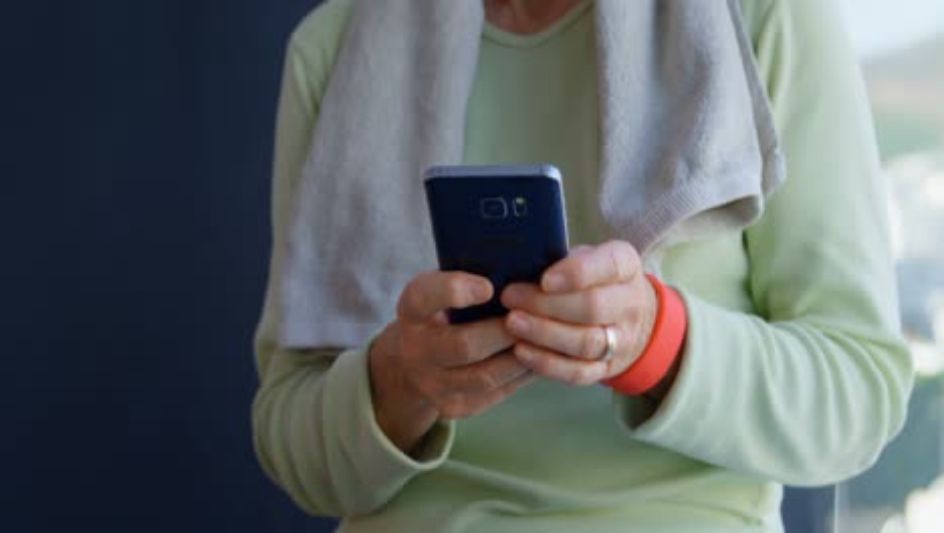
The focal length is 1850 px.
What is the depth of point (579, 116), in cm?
118.8
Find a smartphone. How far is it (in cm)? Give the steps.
Location: (497, 225)
Edge pixels: (495, 166), (499, 315)
Size in pixels = sqrt((499 - 495)**2 + (315 - 166)**2) = 149 px
Actual size ~ 7.9 cm
Distance from the camera = focal length * actual size / size in pixels = 1850 * 7.9 / 149 = 98.1 cm
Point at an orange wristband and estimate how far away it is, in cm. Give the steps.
Location: (656, 346)
Edge pixels: (632, 394), (678, 295)
Size in pixels = sqrt((678 - 632)**2 + (394 - 295)**2) = 109 px
Actual size ~ 6.2 cm
Distance from the camera = focal length * actual size / size in pixels = 1850 * 6.2 / 109 = 105.2 cm
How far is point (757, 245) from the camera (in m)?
1.16
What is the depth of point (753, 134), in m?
1.12
